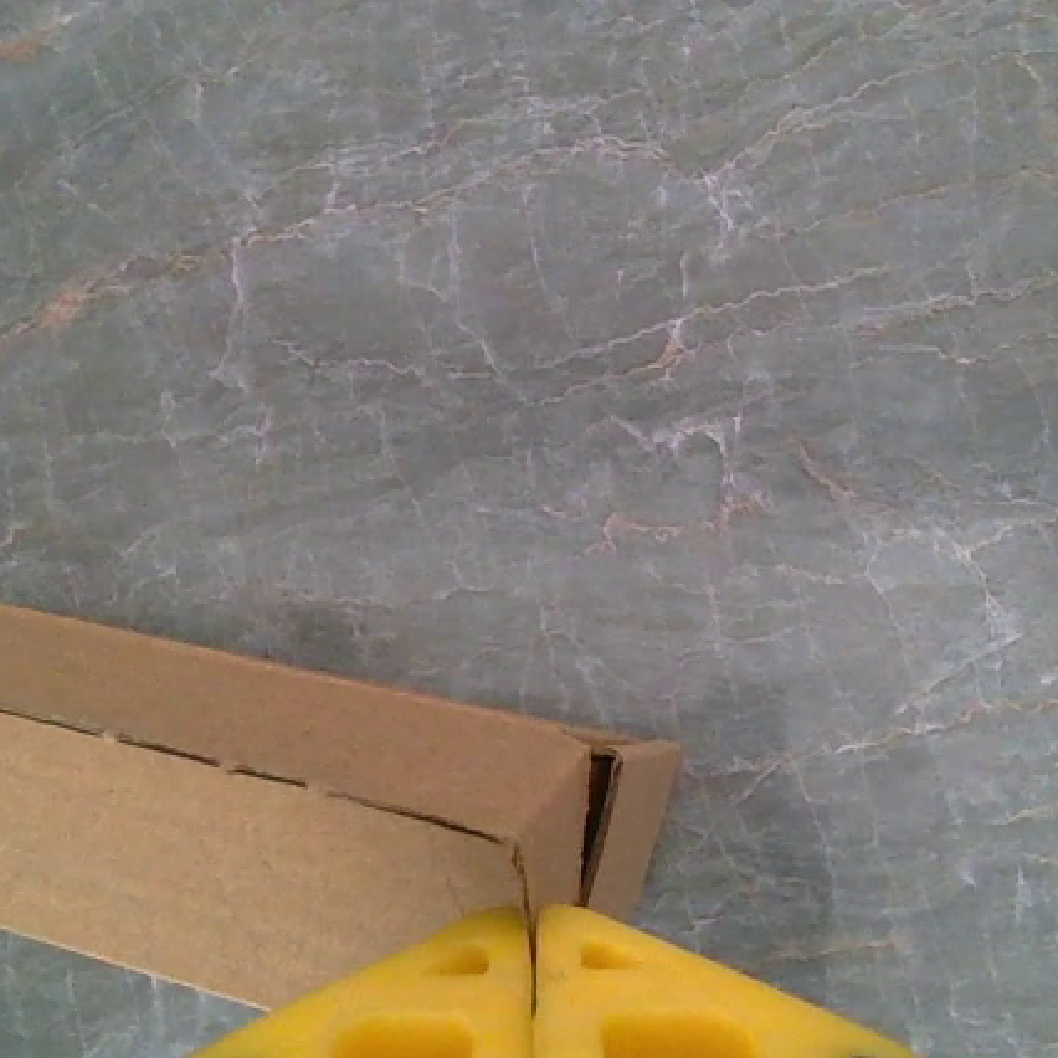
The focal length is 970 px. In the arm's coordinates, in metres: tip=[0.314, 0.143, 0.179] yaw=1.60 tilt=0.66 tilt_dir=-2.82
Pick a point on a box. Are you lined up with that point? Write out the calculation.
Box: pixel (103, 771)
Where the gripper would land, going straight down: (673, 829)
Offset right in the picture: about -0.054 m
Offset up in the picture: about 0.018 m
Picture right, in the arm's axes = (cos(yaw), sin(yaw)) = (cos(1.60), sin(1.60)) = (-0.029, 1.000)
Picture up, in the arm's axes = (-sin(yaw), cos(yaw)) = (-1.000, -0.029)
Move = offset right * picture right + offset up * picture up = -0.054 * (-0.029, 1.000) + 0.018 * (-1.000, -0.029) = (-0.016, -0.055) m
Target = tip + move = (0.314, 0.143) + (-0.016, -0.055) = (0.298, 0.088) m
Distance to move = sqrt((-0.016)^2 + (-0.055)^2) = 0.057 m
Lined up (within 0.02 m)? 0.057 >= 0.02, so no
